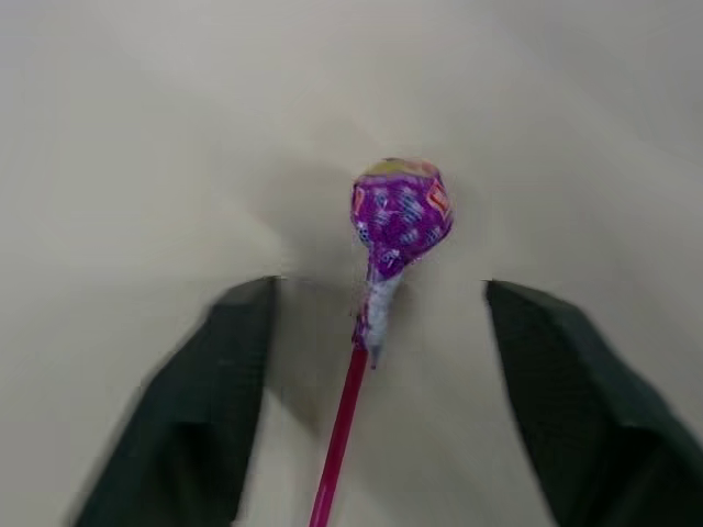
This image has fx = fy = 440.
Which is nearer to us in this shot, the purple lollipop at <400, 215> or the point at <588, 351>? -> point at <588, 351>
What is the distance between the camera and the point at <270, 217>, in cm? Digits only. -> 11.3
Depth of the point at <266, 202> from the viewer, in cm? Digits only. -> 11.4
